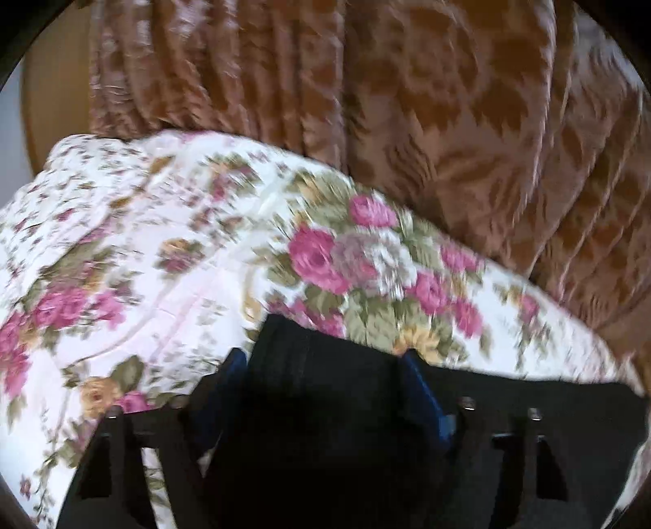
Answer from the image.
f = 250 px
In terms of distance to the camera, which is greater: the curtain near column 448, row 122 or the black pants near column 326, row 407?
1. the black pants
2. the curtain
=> 2
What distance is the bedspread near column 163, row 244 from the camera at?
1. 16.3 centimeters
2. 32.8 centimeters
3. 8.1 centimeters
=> 1
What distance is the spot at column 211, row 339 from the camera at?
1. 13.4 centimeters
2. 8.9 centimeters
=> 1
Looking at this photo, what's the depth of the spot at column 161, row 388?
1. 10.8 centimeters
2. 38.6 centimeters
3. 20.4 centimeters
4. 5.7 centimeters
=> 1
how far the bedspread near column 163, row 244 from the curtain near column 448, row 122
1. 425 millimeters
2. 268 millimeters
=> 2
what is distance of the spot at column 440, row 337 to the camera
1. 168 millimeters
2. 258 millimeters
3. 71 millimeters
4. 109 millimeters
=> 1
